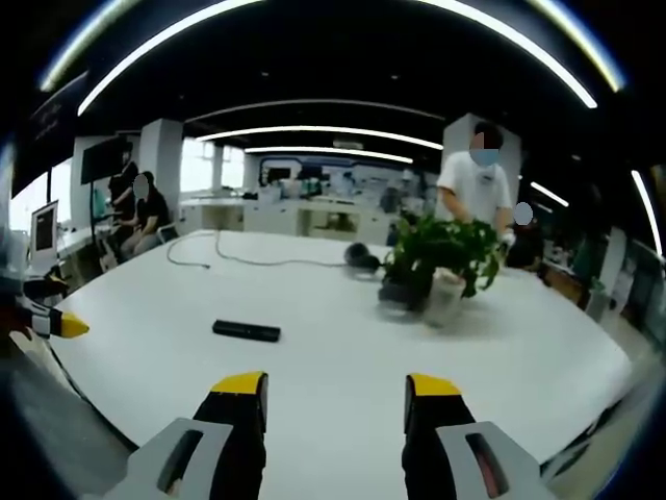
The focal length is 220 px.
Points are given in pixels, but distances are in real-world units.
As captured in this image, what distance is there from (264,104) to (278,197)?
1870 millimetres

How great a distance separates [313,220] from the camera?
3385 millimetres

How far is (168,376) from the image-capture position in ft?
0.872

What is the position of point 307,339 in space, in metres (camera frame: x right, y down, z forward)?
(-0.054, 0.142, 0.431)

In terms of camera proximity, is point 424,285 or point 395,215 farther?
point 395,215

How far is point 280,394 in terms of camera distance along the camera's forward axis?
11.57 inches

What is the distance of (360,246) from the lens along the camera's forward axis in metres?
0.840

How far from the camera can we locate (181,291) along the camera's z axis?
532 mm

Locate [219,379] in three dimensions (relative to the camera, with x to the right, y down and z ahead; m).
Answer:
(-0.190, 0.182, 0.295)

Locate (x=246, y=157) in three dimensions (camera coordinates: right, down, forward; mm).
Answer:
(-2183, -2757, 4662)

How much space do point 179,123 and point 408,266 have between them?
4657mm

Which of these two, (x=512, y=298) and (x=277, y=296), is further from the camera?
(x=512, y=298)

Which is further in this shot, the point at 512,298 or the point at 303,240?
the point at 303,240

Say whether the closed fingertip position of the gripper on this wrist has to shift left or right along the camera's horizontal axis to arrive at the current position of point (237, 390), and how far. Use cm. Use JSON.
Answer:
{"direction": "left", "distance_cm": 5.3}

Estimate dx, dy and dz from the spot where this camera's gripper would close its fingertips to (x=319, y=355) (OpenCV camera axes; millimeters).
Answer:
(-38, 106, 261)

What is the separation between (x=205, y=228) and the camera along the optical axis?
9.269 feet

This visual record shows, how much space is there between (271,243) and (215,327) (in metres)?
0.696

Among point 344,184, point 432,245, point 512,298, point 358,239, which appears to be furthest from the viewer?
point 344,184

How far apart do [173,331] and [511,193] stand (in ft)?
11.213

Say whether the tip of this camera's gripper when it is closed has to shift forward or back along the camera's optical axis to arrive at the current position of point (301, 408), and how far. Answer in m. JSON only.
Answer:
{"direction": "forward", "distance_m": 0.146}

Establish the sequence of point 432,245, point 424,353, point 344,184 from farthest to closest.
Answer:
point 344,184 → point 432,245 → point 424,353

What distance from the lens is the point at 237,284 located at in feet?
2.009

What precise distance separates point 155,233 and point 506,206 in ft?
9.527

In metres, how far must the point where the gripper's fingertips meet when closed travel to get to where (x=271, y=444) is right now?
0.211

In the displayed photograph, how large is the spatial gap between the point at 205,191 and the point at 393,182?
4152mm

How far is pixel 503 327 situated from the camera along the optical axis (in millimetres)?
489

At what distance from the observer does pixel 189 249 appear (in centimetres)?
87.1
